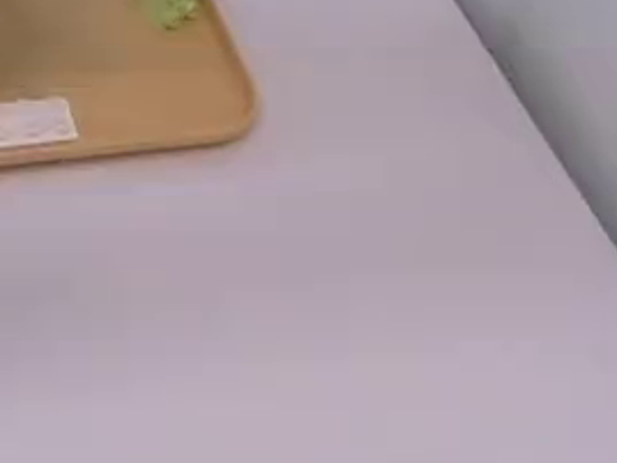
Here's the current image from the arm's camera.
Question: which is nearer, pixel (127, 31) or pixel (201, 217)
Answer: pixel (201, 217)

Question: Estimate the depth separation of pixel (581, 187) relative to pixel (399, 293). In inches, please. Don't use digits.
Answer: five inches

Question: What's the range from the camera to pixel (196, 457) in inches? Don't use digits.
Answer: fifteen inches

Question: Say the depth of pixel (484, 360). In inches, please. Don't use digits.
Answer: seventeen inches

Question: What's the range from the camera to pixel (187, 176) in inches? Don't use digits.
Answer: nineteen inches

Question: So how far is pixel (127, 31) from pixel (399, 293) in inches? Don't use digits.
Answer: nine inches

